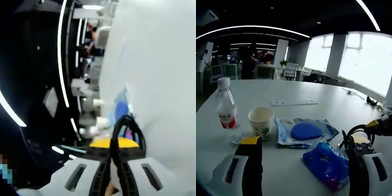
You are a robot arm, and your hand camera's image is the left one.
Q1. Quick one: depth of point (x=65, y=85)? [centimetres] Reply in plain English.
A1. Looking through the camera, point (x=65, y=85) is about 470.5 centimetres away.

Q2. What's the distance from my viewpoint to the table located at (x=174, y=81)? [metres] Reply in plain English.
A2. Seen from the camera, the table located at (x=174, y=81) lies at a depth of 0.093 metres.

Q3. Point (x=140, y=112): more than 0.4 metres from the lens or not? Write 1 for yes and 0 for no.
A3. 0

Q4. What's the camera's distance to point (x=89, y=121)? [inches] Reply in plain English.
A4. Point (x=89, y=121) lies at roughly 206.1 inches from the camera.

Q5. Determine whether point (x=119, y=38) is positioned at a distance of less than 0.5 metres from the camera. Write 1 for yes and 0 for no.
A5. 1

